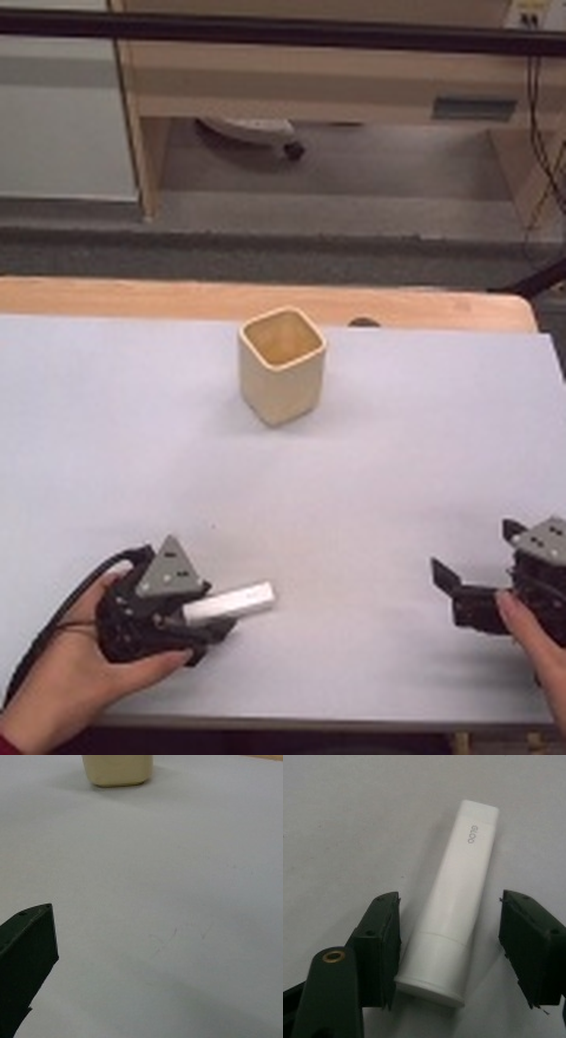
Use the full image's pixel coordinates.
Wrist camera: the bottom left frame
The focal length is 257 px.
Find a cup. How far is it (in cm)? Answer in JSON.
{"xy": [117, 769], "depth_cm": 29.1}
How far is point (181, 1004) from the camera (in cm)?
13.8
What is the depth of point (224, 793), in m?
0.291
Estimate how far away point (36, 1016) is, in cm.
13.8
